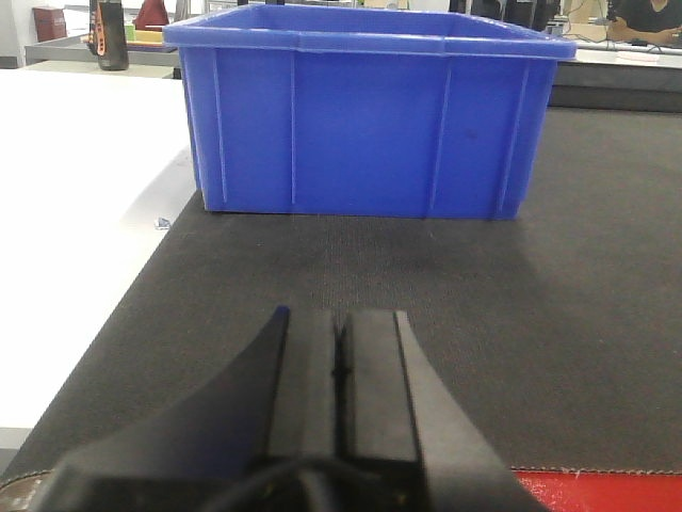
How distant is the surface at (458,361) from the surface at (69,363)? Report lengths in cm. approx. 24.7cm
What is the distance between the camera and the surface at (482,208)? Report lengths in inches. approx. 20.1in
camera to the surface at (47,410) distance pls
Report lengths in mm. approx. 276mm
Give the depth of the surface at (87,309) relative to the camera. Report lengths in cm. approx. 39.8cm
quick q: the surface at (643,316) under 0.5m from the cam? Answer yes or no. yes
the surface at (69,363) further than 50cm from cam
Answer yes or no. no
